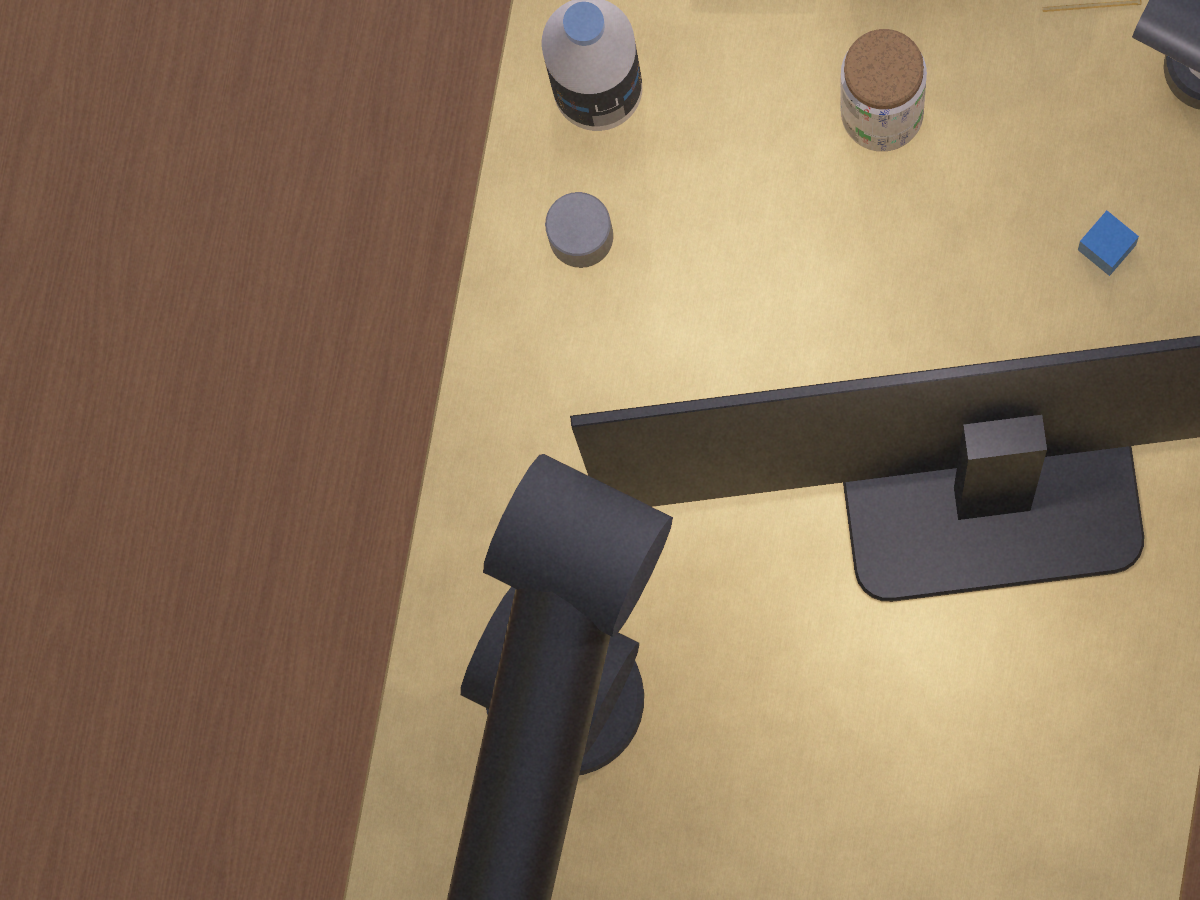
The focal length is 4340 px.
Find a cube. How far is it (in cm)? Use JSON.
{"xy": [1108, 243], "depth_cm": 329.1}
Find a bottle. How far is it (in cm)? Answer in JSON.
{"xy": [592, 64], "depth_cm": 321.2}
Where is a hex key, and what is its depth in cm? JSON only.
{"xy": [1091, 5], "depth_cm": 335.3}
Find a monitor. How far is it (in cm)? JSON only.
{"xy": [933, 461], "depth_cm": 316.8}
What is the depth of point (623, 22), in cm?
322.8
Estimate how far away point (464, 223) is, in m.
4.268
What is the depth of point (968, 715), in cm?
326.8
